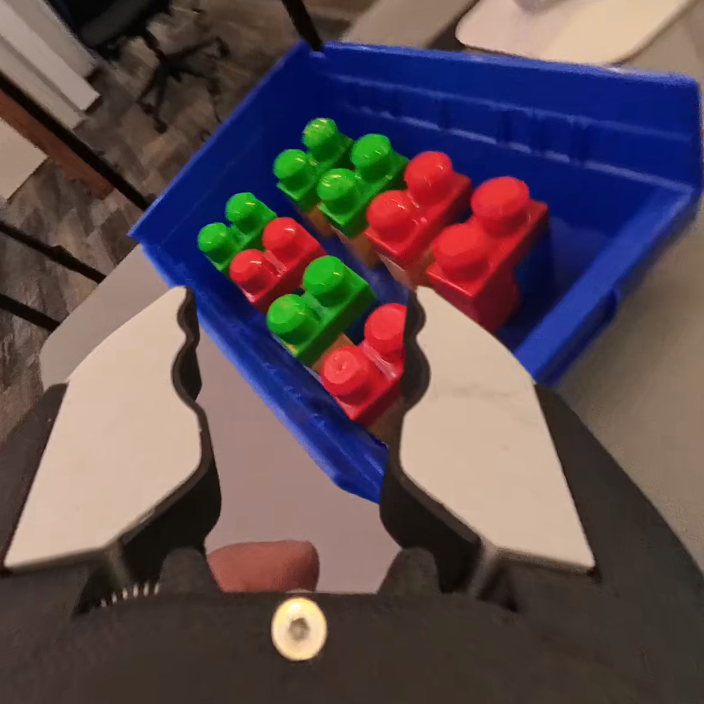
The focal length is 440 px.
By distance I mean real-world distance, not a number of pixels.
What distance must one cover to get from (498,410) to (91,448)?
74 mm

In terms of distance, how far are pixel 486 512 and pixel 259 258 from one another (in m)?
0.25

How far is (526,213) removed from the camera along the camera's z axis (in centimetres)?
23.0

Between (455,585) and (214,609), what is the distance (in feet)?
0.13

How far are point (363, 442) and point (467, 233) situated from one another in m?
0.12

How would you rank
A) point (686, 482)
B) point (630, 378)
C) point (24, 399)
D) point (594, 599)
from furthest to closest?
point (24, 399) > point (630, 378) > point (686, 482) > point (594, 599)

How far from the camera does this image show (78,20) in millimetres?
2068

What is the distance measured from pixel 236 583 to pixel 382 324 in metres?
0.16

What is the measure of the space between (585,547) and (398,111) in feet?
1.06

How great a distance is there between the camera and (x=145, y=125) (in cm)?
255.3

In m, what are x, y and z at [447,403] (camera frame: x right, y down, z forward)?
(0.017, 0.009, 0.088)

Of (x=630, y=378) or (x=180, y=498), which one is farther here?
(x=630, y=378)

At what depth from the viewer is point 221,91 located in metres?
2.28

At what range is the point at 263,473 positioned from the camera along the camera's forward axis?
1.019ft

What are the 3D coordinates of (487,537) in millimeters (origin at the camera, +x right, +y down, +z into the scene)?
(18, 26, 67)

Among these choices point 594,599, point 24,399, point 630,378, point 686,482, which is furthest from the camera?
point 24,399

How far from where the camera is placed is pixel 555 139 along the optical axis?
245 mm

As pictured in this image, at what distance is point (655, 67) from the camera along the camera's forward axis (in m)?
0.31

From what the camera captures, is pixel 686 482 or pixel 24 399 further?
pixel 24 399

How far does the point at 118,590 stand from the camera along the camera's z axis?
0.06 metres

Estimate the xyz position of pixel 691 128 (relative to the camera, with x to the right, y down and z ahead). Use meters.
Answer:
(0.140, -0.095, 0.196)

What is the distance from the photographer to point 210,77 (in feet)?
7.91
